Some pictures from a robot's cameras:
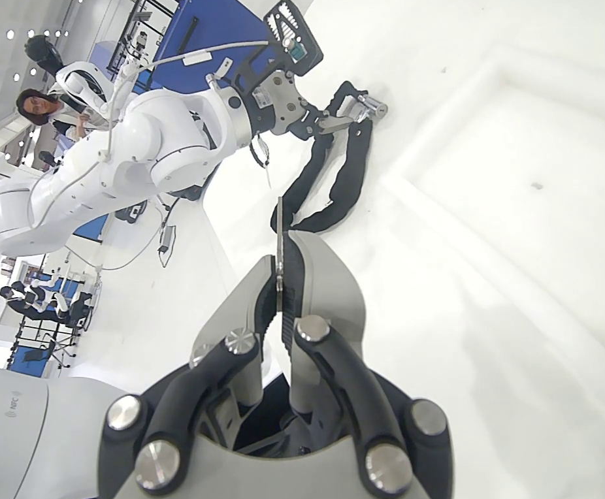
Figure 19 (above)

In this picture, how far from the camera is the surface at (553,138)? 27.8 cm
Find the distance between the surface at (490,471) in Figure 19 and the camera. 22.4 cm
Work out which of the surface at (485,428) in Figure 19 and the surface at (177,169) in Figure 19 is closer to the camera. the surface at (485,428) in Figure 19
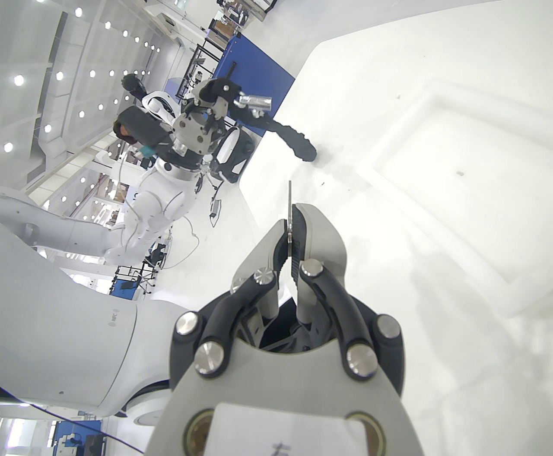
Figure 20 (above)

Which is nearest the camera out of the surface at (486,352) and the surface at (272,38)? the surface at (486,352)
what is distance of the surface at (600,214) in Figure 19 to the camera 23.8 cm
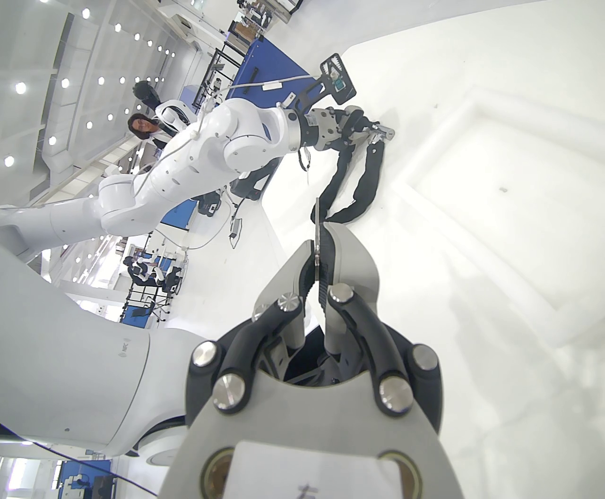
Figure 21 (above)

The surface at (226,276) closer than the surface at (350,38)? no
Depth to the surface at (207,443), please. 4.8 cm
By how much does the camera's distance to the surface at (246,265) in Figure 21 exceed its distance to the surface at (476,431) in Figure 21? 239.7 cm
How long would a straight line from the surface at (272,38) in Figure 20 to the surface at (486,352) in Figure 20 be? 497.5 cm
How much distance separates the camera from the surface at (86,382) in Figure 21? 32.0 cm
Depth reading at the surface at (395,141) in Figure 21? 40.9 cm
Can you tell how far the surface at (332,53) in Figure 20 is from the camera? 60.0 cm
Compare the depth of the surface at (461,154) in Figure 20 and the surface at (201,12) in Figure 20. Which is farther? the surface at (201,12) in Figure 20
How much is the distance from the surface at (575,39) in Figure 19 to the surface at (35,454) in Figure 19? 72.5 cm
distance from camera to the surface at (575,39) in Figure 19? 29.0 cm
